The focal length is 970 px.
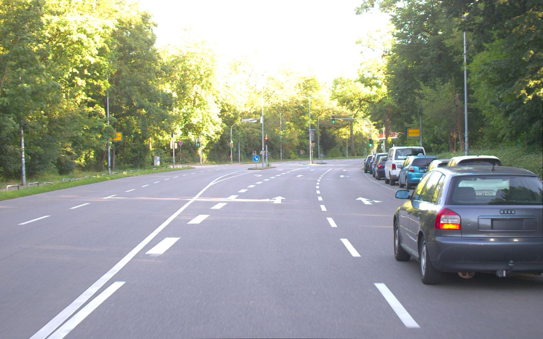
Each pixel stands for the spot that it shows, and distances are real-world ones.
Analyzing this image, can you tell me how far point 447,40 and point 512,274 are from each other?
63.0 m

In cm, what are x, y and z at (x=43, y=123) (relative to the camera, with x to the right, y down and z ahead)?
(-1188, -226, 5104)

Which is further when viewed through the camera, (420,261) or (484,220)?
(420,261)

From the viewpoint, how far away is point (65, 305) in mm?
9548

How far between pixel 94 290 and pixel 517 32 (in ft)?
73.5

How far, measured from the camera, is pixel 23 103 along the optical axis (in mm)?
47296

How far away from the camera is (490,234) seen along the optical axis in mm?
10086

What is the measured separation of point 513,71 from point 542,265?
2190cm

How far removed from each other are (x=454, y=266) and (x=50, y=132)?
48.4 metres

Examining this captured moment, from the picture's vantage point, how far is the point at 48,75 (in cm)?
4663

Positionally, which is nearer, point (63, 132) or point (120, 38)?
point (63, 132)

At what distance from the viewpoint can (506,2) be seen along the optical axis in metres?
27.4

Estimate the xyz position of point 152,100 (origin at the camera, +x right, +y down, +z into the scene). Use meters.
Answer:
(-9.58, -5.33, 79.08)

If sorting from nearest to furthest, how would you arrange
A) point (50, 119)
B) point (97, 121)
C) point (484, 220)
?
1. point (484, 220)
2. point (50, 119)
3. point (97, 121)

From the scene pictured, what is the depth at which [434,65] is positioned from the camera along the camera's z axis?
71.2 meters

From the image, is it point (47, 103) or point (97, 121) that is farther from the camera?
point (97, 121)

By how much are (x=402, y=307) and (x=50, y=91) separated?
44924 mm

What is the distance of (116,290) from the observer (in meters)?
10.6

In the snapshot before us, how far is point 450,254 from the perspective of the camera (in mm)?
10283

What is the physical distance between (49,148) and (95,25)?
16803mm

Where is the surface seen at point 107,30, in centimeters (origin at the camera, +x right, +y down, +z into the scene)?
(-1145, -951, 6854)

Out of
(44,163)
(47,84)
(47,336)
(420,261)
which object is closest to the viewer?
(47,336)

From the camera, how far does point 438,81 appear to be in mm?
73899
